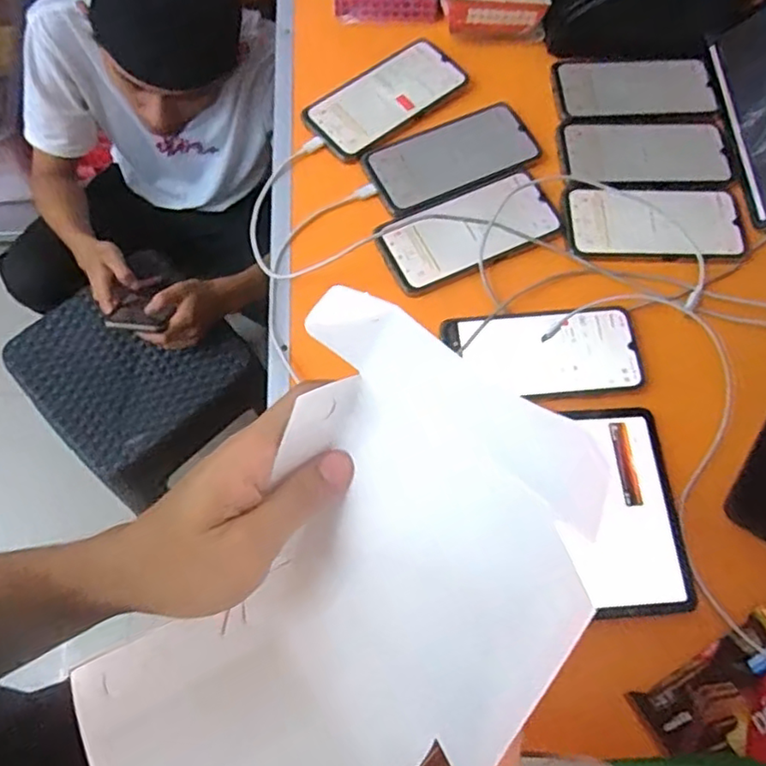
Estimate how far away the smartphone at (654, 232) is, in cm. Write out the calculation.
Edges: (568, 222), (739, 224)
True span parallel to the image plane ≈ 16.4 cm
Span in the image = √((739 − 568)² + (224 − 222)²) = 171 px
Focal length ≈ 630 px
Distance = focal length × true span / span in the image = 630 × 16.4 / 171 = 60.4 cm
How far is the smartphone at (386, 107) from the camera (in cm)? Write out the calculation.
Edges: (322, 140), (446, 56)
True span parallel to the image plane ≈ 15.3 cm
Span in the image = √((446 − 322)² + (140 − 56)²) = 150 px
Distance = focal length × true span / span in the image = 630 × 15.3 / 150 = 64.3 cm
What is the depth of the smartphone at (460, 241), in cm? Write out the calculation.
Edges: (389, 266), (545, 197)
True span parallel to the image plane ≈ 15.8 cm
Span in the image = √((545 − 389)² + (266 − 197)²) = 171 px
Distance = focal length × true span / span in the image = 630 × 15.8 / 171 = 58.2 cm
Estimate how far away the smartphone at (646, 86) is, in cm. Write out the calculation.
Edges: (555, 92), (711, 86)
True span parallel to the image plane ≈ 16.4 cm
Span in the image = √((711 − 555)² + (92 − 86)²) = 156 px
Distance = focal length × true span / span in the image = 630 × 16.4 / 156 = 66.2 cm
